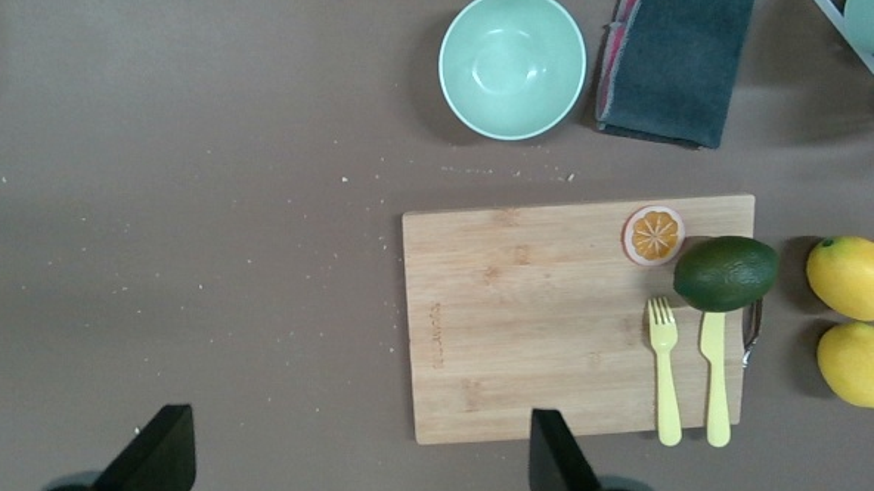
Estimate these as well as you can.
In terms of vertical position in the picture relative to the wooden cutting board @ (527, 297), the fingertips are further down.
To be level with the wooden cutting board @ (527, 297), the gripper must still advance 15in.
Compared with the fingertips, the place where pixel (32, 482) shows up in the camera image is lower.
